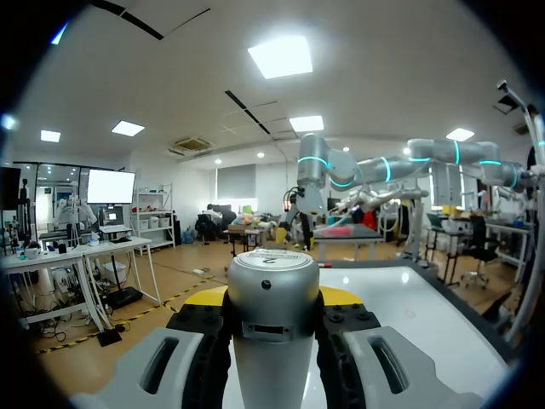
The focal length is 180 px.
Q: The probe at <272, 315> to the spot at pixel <253, 89>, how far? Roughly is fine. Say it as you would aloud.
A: two hundred sixty-six centimetres
Q: Between the spot at pixel <207, 162> and the spot at pixel <140, 229>, which is at greater depth?
A: the spot at pixel <207, 162>
Q: Tell me how far into the scene the probe at <272, 315> sits, measured from the camera. Roughly is fine. Say it as you would aloud.
A: seven centimetres
Q: Out of the spot at pixel <191, 83> and the spot at pixel <256, 184>, which one is the farther away?
A: the spot at pixel <256, 184>
Q: Is it the case that the spot at pixel <253, 89> lies farther from the camera than the spot at pixel <355, 77>? Yes or no?
A: yes
